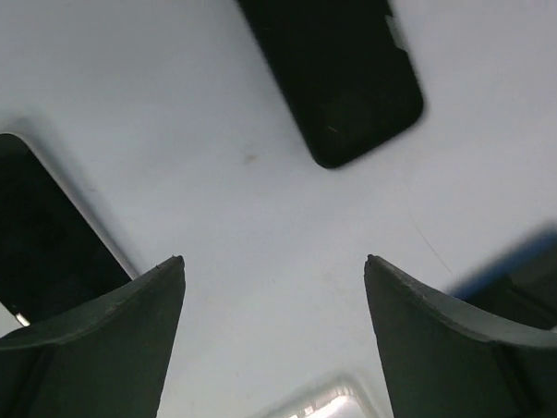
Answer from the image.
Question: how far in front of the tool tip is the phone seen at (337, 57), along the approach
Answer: About 0.117 metres.

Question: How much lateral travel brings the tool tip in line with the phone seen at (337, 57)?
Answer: Right by 0.035 metres.

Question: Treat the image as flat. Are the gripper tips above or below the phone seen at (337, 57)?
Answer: Below.

